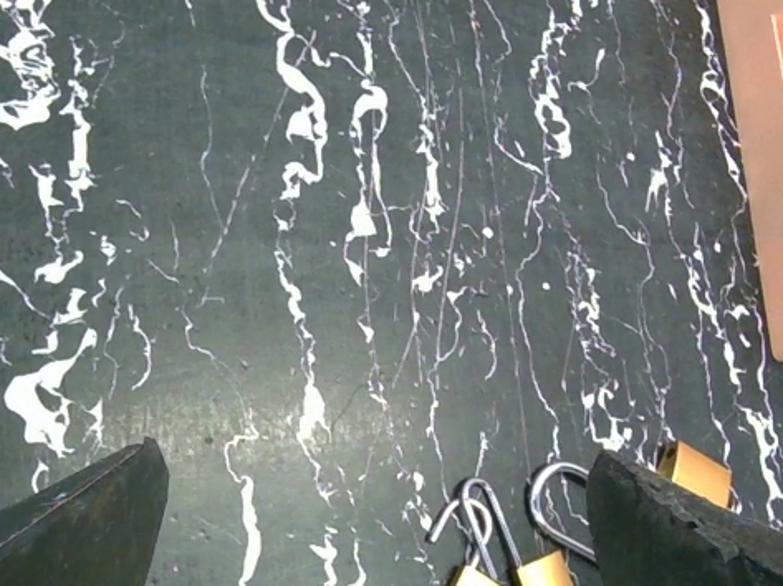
(1) Checking: how far is the curved steel shackle @ (557,469) from my camera right now? [mm] Just the number.
Solution: 409
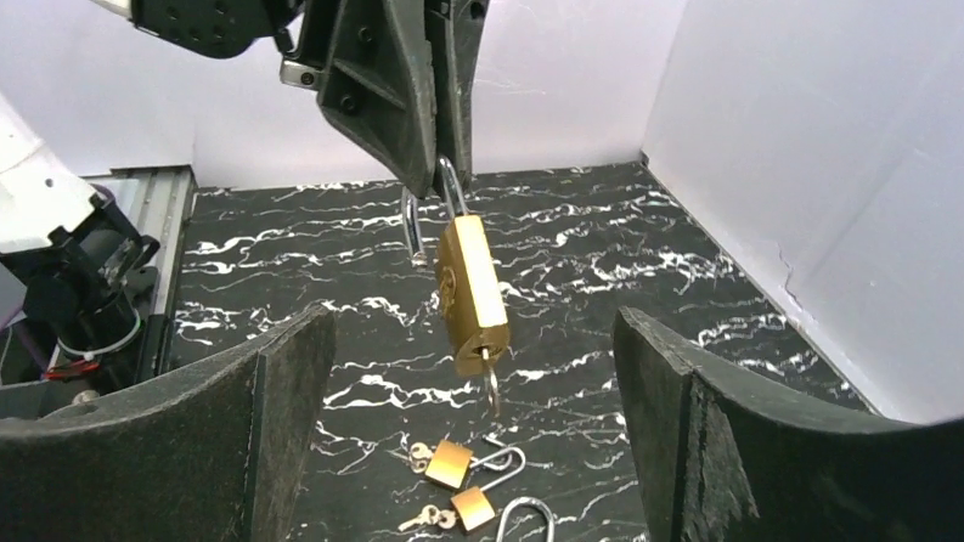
(2) Checking: how far is the small key @ (428,518) from my camera right now? [mm] Just the number.
Solution: 424
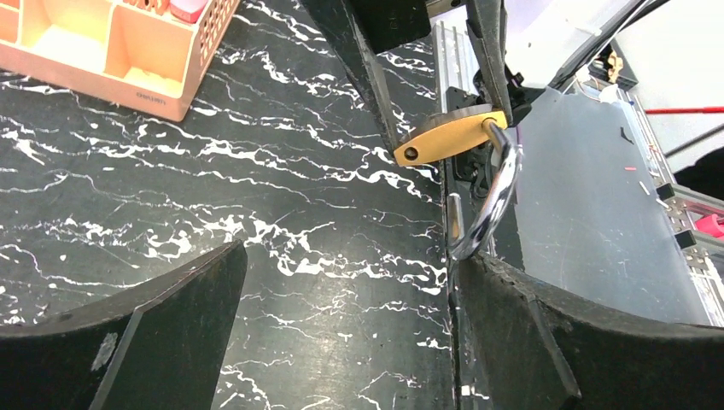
(3) Checking: how far is the peach organizer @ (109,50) from my camera right now? [mm] Just the number.
Solution: 398
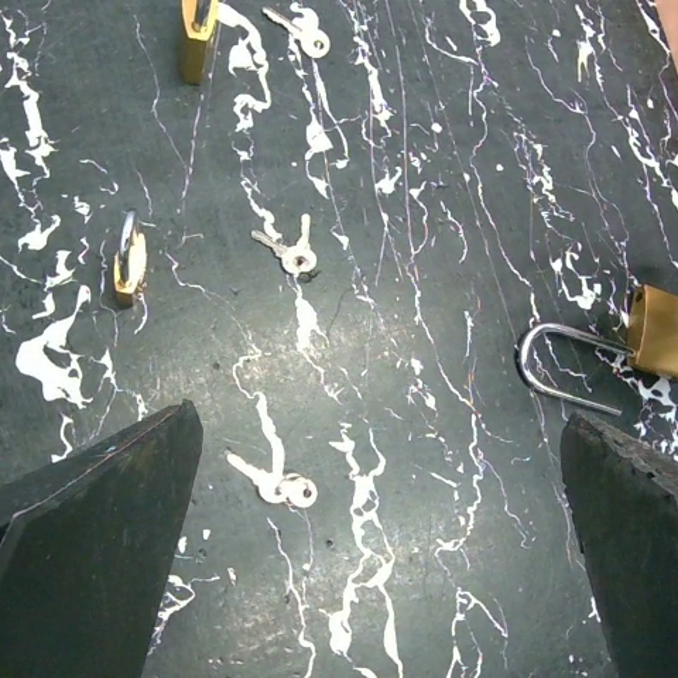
(4) Checking: how far is the brass padlock @ (663,314) from my camera right now? [mm] Just the number.
Solution: 397
